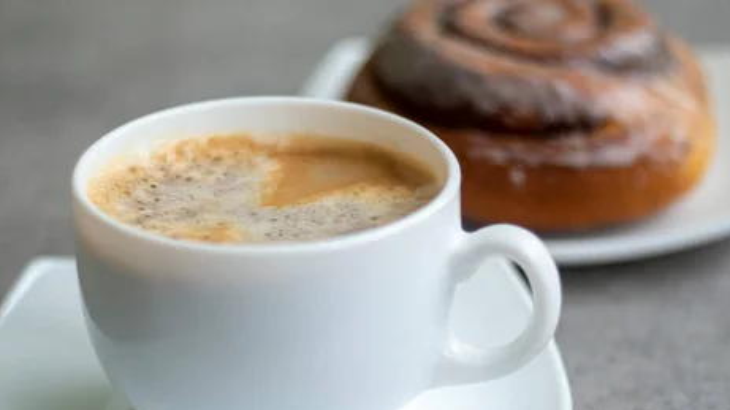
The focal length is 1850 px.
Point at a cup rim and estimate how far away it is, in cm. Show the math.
Position in the image: (268, 246)
Opposite edges: (72, 182), (458, 182)
Size in pixels = 458 - 72 = 386 px
Physical size: about 8.7 cm
Distance = focal length * physical size / size in pixels = 1850 * 8.7 / 386 = 41.7 cm
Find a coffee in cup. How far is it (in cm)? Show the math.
Position in the image: (263, 189)
Opposite edges: (89, 192), (437, 186)
Size in pixels = sqrt((437 - 89)^2 + (192 - 186)^2) = 348 px
Physical size: about 8.5 cm
Distance = focal length * physical size / size in pixels = 1850 * 8.5 / 348 = 45.2 cm
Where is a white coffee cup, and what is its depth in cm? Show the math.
Position in the image: (292, 301)
Opposite edges: (87, 306), (558, 296)
Size in pixels = sqrt((558 - 87)^2 + (306 - 296)^2) = 471 px
Physical size: about 10.4 cm
Distance = focal length * physical size / size in pixels = 1850 * 10.4 / 471 = 40.8 cm
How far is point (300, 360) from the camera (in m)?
0.404
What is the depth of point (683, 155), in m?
0.577
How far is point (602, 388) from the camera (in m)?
0.495
